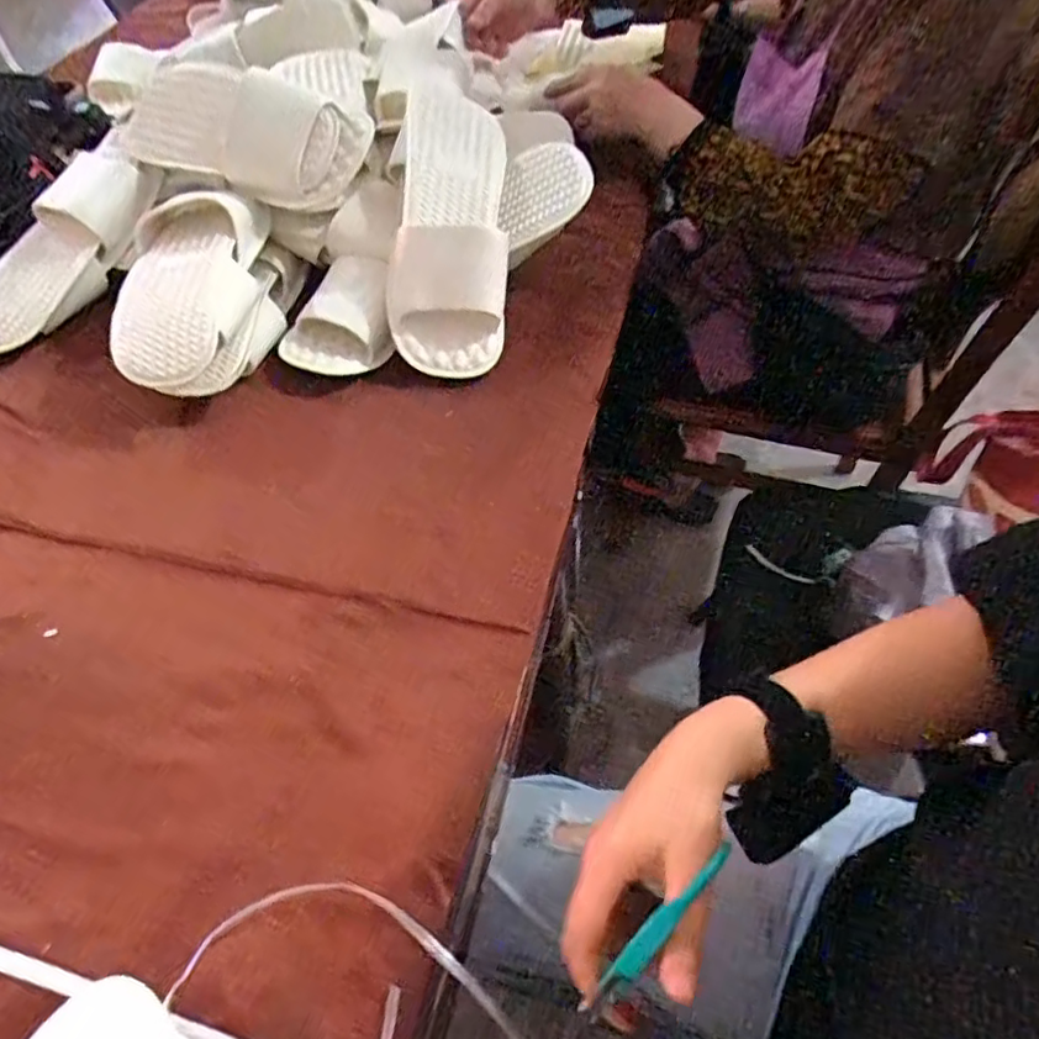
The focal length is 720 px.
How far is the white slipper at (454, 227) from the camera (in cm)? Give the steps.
Opposite edges: (458, 87), (441, 379)
Actual size across the line of sight ~ 26.1 cm
Apparent size = sqrt((458 - 441)**2 + (379 - 87)**2) = 292 px
Depth = focal length * actual size / apparent size = 720 * 26.1 / 292 = 64.4 cm
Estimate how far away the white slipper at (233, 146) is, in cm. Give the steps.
Opposite edges: (140, 96), (360, 169)
Actual size across the line of sight ~ 21.6 cm
Apparent size = sqrt((360 - 140)**2 + (169 - 96)**2) = 232 px
Depth = focal length * actual size / apparent size = 720 * 21.6 / 232 = 67.0 cm
